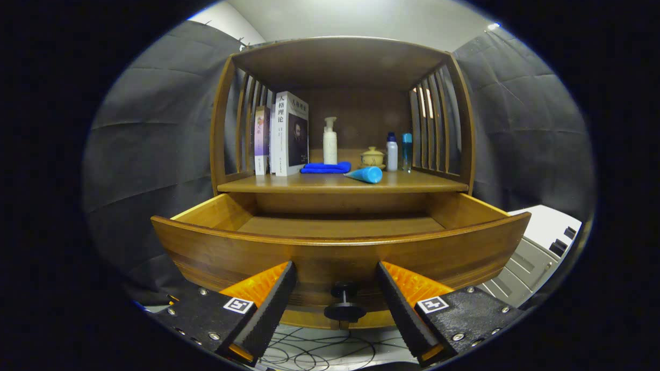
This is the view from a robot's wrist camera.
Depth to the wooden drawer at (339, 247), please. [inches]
Around 5.4 inches.
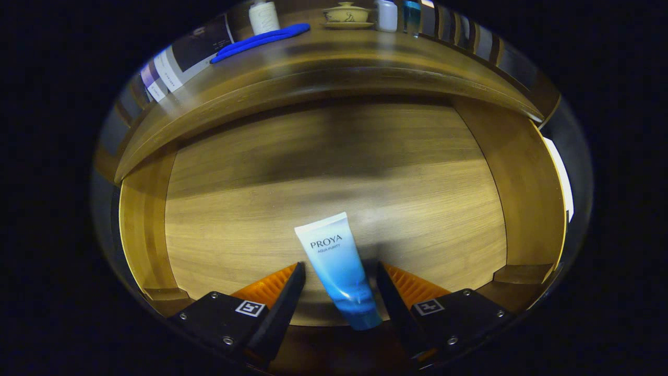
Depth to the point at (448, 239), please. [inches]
Around 5.7 inches.
